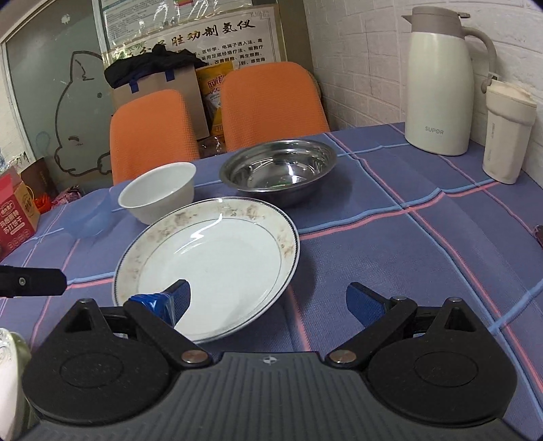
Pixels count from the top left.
> Estimate the distance between the camera and the plate located at <210, 265>. Round it.
23 cm.
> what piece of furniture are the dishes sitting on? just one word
table
> What's the range from the camera to the cream thermos jug located at <438, 81>? Round it.
30 cm.
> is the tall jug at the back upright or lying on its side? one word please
upright
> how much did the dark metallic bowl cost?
i can't tell what the bowl cost from a photo.
